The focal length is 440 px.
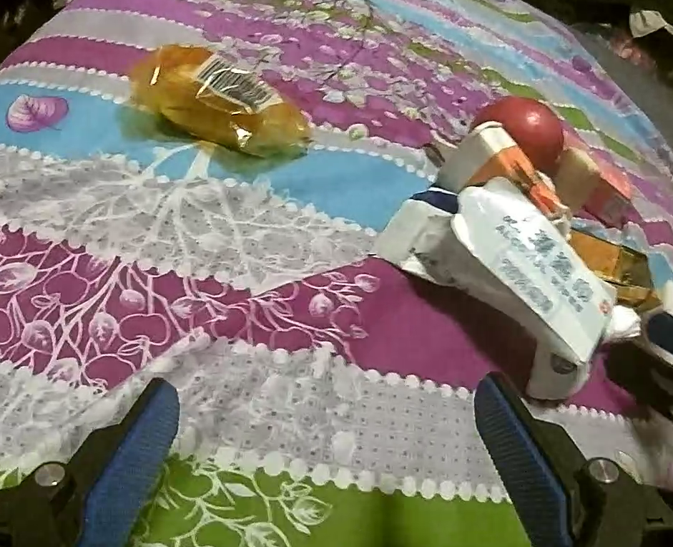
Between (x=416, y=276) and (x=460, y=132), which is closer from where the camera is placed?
(x=416, y=276)

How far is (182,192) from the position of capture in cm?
19.4

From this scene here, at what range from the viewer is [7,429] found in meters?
0.107

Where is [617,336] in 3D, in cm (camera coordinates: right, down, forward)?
(16.6, 3.7, 21.9)

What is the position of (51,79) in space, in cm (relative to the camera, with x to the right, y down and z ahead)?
(-17.8, -12.2, 21.4)

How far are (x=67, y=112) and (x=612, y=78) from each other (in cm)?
105.5

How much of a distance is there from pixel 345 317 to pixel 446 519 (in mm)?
89

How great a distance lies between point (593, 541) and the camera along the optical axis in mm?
53

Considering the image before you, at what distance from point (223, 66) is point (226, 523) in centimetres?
21.0

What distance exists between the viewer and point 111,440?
0.081 m

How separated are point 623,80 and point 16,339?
1.217 m

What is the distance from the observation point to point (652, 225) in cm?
37.0

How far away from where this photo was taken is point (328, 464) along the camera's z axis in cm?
14.0

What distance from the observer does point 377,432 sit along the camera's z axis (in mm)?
153

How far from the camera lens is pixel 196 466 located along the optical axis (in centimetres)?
12.4

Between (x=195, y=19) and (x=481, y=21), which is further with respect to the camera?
(x=481, y=21)

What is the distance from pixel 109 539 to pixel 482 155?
0.778ft

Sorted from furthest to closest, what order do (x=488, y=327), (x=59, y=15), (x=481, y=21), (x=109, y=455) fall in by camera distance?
(x=481, y=21)
(x=59, y=15)
(x=488, y=327)
(x=109, y=455)

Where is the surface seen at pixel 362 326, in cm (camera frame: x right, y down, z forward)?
(1.0, 2.1, 17.8)

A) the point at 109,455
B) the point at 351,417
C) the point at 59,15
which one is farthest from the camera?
the point at 59,15

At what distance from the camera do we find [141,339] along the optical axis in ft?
0.479

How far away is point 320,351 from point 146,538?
92mm

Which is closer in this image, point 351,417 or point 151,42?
point 351,417
